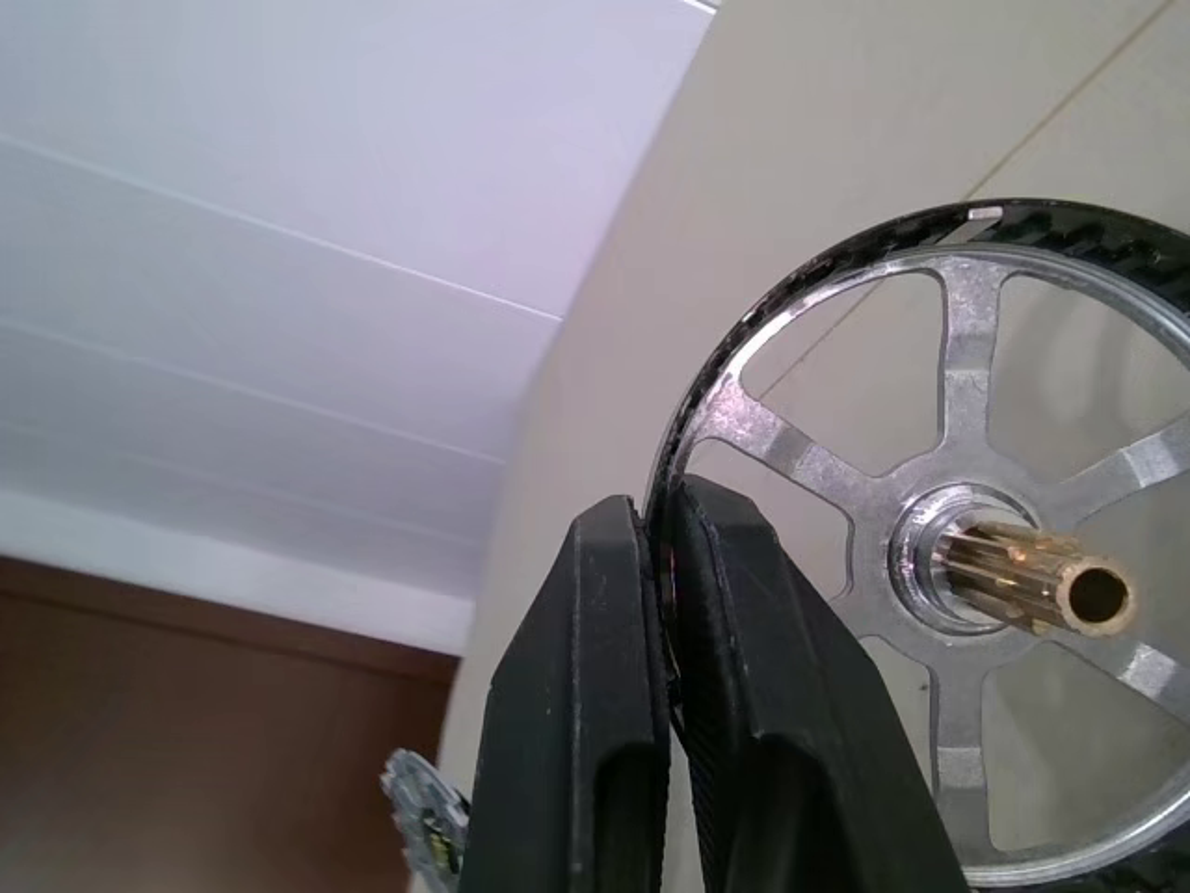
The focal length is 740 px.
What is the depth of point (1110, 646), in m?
0.095
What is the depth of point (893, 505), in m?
0.092
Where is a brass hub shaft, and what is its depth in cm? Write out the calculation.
Position in the image: (967, 560)
Opposite edges: (1019, 627), (1047, 532)
Apparent size = √((1047 − 1019)² + (627 − 532)²) = 99 px
Physical size ≈ 1.1 cm
Depth = focal length × physical size ÷ apparent size = 740 × 1.1 ÷ 99 = 8.2 cm
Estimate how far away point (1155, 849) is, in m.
0.089
